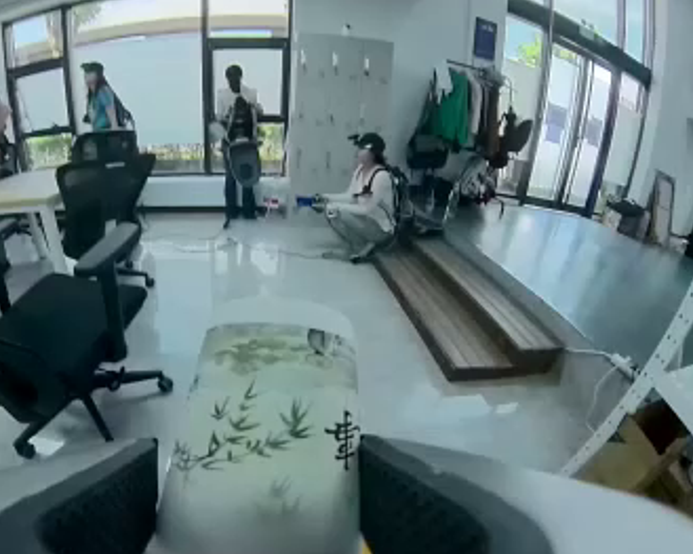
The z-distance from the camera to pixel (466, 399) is 1.49m.
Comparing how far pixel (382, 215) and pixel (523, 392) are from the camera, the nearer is pixel (523, 392).
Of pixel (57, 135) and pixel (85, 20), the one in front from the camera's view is pixel (85, 20).
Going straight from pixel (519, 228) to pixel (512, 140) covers 1.01m.
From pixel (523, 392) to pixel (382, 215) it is 1.58m.
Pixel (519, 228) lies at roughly 3.68m from the camera.
